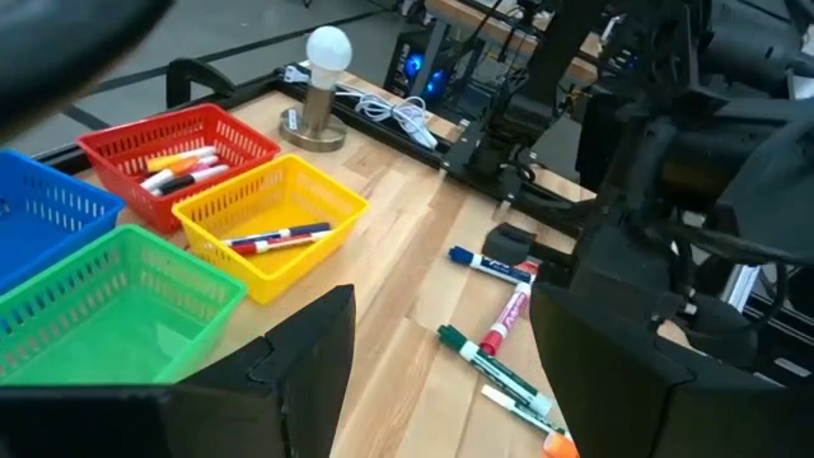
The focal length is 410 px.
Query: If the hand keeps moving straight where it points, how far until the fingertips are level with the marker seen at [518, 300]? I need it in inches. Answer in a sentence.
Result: In the pointing direction, the distance still to close between the jaws and the marker seen at [518, 300] is 12.2 inches.
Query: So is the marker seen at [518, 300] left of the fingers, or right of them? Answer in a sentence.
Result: In this image, the marker seen at [518, 300] sits on the gripper's right.
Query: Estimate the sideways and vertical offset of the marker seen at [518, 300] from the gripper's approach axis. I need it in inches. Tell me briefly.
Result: Go 4.3 inches to the right and 6.8 inches down.
